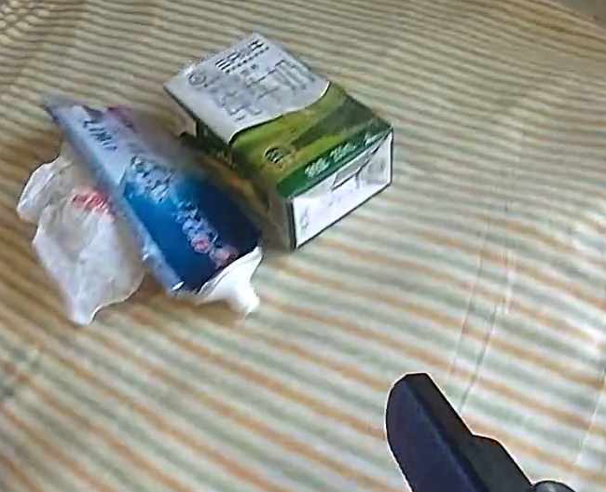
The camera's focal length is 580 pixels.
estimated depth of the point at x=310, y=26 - 366 millimeters.
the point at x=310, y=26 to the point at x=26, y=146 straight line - 204 millimeters.
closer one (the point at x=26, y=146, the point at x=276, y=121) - The point at x=276, y=121.
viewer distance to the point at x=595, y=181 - 278 millimeters.
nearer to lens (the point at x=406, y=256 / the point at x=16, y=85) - The point at x=406, y=256.
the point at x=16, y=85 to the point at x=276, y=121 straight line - 216 millimeters.
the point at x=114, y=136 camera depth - 291 millimeters.
